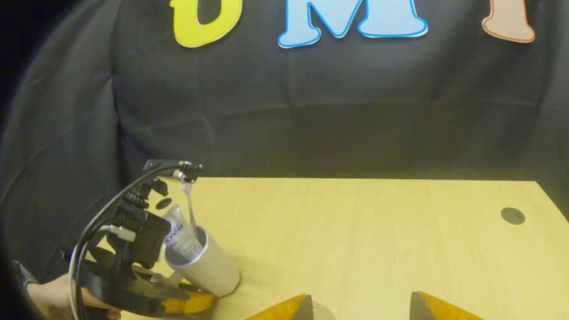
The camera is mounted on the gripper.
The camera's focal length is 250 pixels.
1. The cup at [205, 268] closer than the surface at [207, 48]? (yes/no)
Yes
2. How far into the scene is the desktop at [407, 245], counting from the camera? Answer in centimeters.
It's roughly 33.0 centimetres from the lens.
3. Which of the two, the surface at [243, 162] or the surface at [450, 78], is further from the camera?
I think the surface at [243, 162].
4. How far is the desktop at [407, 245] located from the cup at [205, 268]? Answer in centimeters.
Close to 30.7 centimetres.
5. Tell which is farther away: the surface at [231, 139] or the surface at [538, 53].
the surface at [231, 139]
